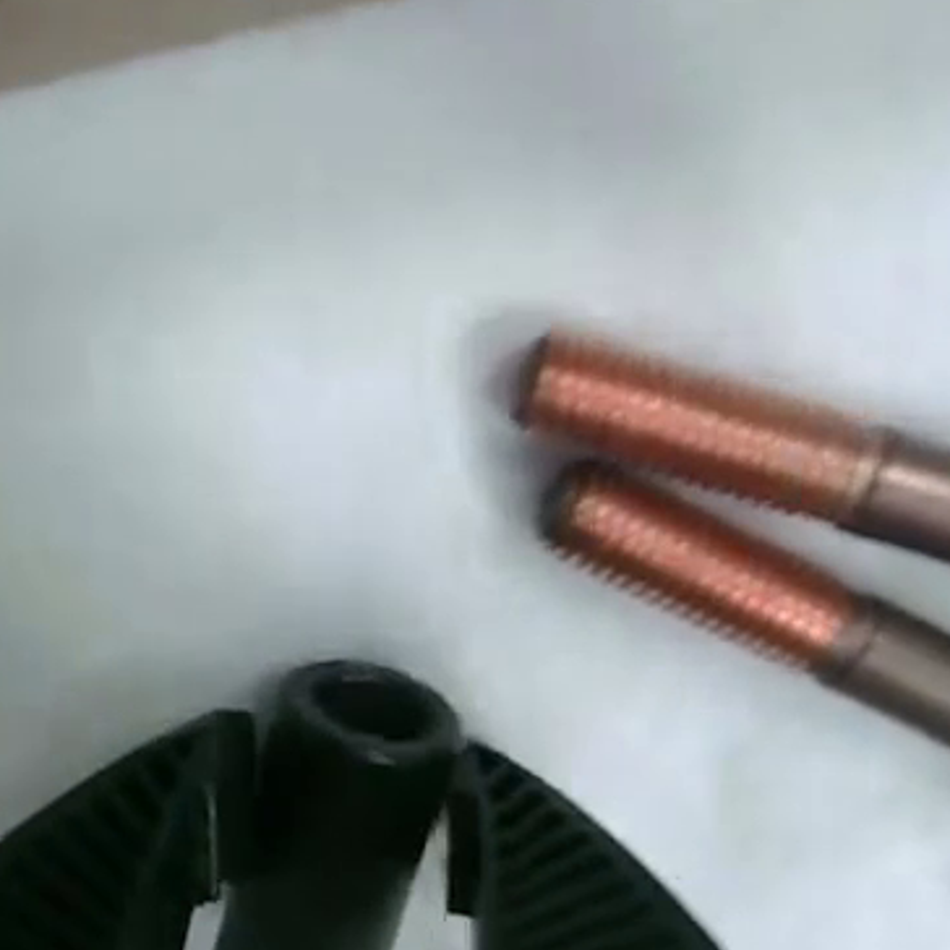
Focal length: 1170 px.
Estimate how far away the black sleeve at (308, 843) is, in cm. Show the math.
Physical size ≈ 1.8 cm
Opposite edges: (240, 823), (413, 874)
Size in pixels = √((413 - 240)² + (874 - 823)²) = 180 px
Distance from the camera = focal length × physical size / size in pixels = 1170 × 1.8 / 180 = 11.7 cm
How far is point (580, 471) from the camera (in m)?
0.103
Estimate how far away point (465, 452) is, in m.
0.106
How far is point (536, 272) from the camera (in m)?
0.099
